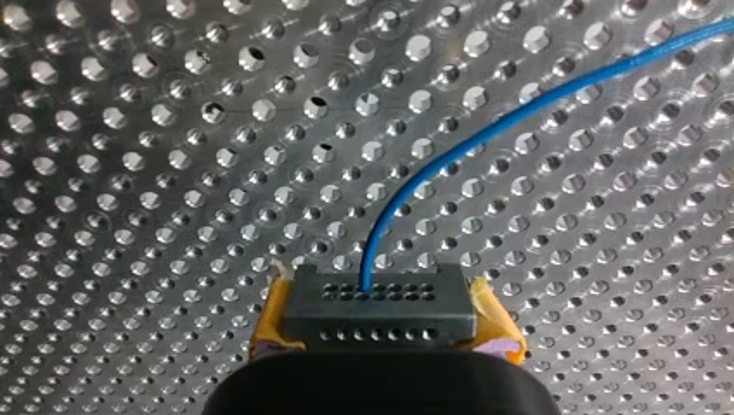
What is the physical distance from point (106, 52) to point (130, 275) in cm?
11.5

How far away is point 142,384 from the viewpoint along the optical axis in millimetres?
319

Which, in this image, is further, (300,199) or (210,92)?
(300,199)

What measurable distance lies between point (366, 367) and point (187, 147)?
0.535ft

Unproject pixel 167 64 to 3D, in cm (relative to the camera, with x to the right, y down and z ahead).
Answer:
(-7.4, -5.8, 19.2)

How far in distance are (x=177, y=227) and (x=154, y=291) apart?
0.157 ft

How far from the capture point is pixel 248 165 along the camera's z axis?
8.54 inches

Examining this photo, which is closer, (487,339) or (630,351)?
(487,339)

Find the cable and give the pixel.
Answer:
[369,263]

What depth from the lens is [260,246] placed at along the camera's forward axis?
0.244 metres

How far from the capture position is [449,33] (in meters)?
0.179

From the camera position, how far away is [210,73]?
0.193m

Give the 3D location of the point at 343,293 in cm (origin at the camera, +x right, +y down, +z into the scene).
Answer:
(-0.6, 1.6, 11.5)

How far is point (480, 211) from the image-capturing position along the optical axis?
0.738 feet

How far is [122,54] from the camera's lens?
0.191 metres

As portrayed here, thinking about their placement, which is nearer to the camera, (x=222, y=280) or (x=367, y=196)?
(x=367, y=196)

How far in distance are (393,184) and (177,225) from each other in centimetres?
10.2

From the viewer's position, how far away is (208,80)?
0.640 ft
